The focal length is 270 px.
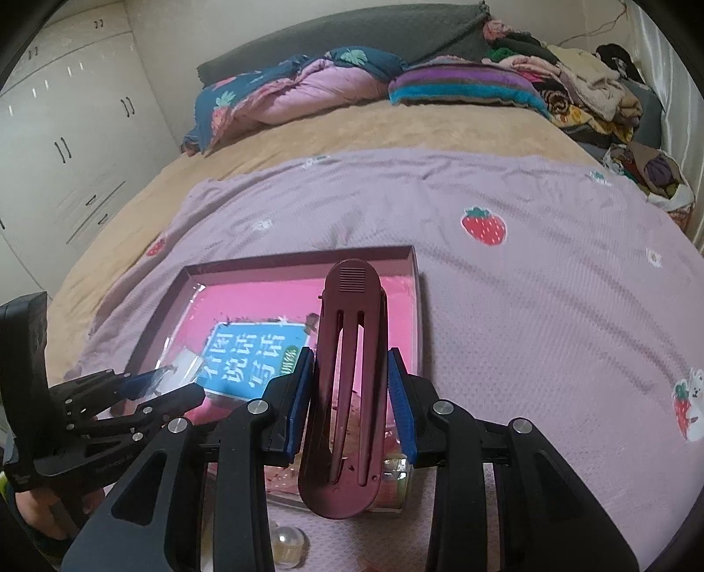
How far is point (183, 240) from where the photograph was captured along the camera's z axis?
0.44 meters

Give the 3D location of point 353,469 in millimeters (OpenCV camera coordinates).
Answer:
(1, 68, 86)

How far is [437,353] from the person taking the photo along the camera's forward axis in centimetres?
20.9

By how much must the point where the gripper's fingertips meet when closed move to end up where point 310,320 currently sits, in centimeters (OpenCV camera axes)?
(-3.9, -0.6, 13.2)

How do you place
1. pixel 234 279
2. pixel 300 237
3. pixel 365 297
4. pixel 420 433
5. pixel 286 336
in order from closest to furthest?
1. pixel 420 433
2. pixel 365 297
3. pixel 286 336
4. pixel 234 279
5. pixel 300 237

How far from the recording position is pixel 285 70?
87.5cm

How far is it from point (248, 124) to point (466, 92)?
3.013ft

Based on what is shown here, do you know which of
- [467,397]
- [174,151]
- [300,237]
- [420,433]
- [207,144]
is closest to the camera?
[420,433]

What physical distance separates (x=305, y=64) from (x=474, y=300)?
1.28 metres

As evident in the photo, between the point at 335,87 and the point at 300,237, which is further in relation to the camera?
the point at 335,87

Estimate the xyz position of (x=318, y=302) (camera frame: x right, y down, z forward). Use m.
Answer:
(-0.032, 0.014, 0.275)

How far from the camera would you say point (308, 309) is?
0.27m

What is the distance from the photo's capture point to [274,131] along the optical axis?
0.95 m

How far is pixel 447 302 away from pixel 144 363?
34.4 cm

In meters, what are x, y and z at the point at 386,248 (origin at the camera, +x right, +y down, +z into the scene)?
(0.036, -0.040, 0.260)

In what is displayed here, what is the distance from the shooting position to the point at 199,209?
0.47 meters

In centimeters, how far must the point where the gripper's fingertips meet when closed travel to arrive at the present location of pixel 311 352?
2.7

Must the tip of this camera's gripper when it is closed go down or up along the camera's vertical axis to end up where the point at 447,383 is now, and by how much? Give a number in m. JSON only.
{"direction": "down", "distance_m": 0.036}

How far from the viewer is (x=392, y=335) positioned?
0.23 metres

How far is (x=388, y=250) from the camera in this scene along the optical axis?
0.856 ft

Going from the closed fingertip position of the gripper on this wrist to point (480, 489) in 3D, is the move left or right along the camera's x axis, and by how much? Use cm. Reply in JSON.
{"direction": "right", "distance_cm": 2.9}

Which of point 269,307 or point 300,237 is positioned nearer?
point 269,307

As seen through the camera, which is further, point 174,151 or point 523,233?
point 174,151

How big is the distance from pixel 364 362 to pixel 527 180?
0.42 metres

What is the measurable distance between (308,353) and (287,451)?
0.160ft

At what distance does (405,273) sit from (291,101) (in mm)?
1038

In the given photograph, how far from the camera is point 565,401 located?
0.483ft
